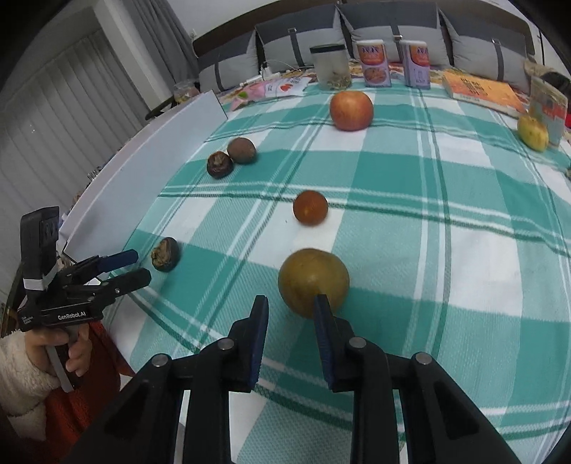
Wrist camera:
<question>If a background remover erased everything farther away than the nearer of the small red-orange fruit located at (x=309, y=207) and the jar, would the small red-orange fruit located at (x=309, y=207) survive?</question>
<answer>Yes.</answer>
<question>In a depth image where larger numbers mean farther from the camera, which would have the larger value, the brown-green round fruit located at (x=313, y=282) or the red apple?</question>
<answer>The red apple.</answer>
